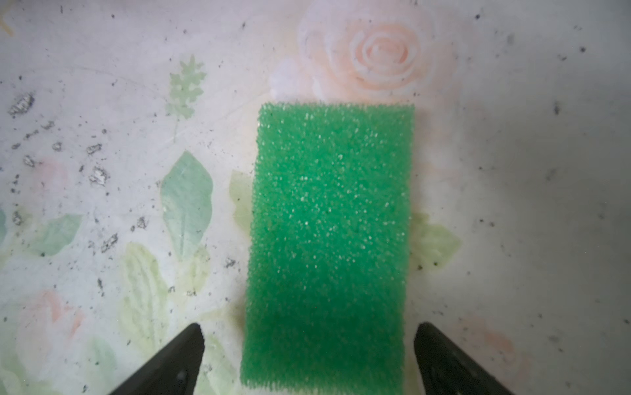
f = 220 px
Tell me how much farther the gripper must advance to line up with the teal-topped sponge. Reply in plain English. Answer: The teal-topped sponge is 0.6 cm ahead.
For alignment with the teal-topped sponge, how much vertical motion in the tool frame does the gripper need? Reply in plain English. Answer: You need 1.6 cm up.
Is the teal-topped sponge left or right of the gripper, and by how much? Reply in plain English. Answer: Looks like 0.8 cm right.
